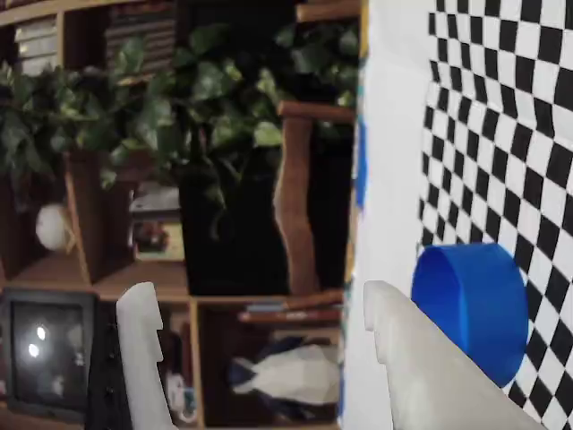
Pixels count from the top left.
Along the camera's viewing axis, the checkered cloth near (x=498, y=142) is 283 millimetres out.
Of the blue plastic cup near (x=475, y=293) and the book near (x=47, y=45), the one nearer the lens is the blue plastic cup.
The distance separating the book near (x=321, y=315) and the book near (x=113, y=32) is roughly 1028 millimetres.
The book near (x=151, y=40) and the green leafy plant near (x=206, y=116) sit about 376 millimetres from each other.
